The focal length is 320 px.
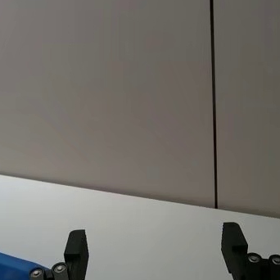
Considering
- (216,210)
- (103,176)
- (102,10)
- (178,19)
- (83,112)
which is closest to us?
(178,19)

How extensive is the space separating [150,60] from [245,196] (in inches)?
10.19

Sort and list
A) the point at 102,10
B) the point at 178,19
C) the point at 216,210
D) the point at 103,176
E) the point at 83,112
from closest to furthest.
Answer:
the point at 178,19
the point at 102,10
the point at 216,210
the point at 83,112
the point at 103,176

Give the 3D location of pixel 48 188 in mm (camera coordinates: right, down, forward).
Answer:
(-185, 99, 654)

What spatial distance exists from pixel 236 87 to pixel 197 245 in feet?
0.761

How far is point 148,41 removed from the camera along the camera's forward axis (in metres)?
0.462

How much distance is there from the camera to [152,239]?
491 millimetres

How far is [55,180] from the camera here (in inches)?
26.74

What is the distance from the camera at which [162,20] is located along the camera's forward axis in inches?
17.34

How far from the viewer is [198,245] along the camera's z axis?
46.8cm

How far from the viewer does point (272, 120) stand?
17.17 inches

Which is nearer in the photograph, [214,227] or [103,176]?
[214,227]

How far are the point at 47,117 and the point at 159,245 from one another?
31.4cm

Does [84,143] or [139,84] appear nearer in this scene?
[139,84]

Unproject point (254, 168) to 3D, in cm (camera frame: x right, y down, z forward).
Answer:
(17.2, 4.3, 48.0)

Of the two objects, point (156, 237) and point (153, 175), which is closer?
point (156, 237)

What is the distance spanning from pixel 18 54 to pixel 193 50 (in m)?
0.312

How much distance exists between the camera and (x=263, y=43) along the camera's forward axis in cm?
39.8

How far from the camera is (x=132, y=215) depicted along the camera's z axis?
0.547m

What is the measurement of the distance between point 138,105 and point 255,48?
0.196 m

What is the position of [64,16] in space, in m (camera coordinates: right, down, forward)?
(-0.115, -0.188, 0.498)

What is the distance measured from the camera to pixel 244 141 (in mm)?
467

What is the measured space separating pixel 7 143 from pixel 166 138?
0.365 m
